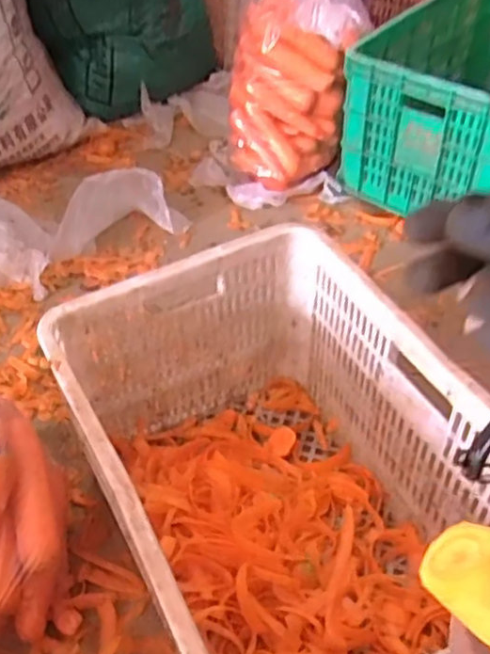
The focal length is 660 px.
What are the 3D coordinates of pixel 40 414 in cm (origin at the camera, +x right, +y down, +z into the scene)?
(-30.9, 13.6, 96.5)

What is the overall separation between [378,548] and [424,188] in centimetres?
70.2

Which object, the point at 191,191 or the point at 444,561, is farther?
the point at 191,191

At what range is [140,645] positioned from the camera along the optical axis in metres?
0.710

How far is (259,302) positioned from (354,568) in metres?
0.352

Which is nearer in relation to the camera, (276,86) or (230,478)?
(230,478)

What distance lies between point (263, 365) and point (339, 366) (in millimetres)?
143

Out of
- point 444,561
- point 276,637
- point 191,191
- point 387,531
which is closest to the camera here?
point 444,561

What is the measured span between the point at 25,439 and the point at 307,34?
0.880 m

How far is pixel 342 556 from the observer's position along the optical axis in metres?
0.763

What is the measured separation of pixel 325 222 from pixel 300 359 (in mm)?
430

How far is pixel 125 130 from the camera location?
5.120 ft

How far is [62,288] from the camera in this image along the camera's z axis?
3.827ft

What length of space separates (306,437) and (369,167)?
0.601 metres

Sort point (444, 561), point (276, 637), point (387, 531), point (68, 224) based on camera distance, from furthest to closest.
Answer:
1. point (68, 224)
2. point (387, 531)
3. point (276, 637)
4. point (444, 561)

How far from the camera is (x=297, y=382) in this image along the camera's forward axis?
99.6cm

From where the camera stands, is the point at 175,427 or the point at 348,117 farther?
the point at 348,117

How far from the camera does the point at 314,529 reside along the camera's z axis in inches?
31.71

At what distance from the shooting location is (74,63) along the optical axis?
4.945 feet

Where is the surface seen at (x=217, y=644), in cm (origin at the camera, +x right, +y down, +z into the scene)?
(-3.0, 35.4, 69.2)

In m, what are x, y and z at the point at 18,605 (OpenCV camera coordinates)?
(-0.254, 0.314, 0.684)

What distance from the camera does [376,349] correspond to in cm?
75.8

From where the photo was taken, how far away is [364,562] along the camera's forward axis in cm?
76.2
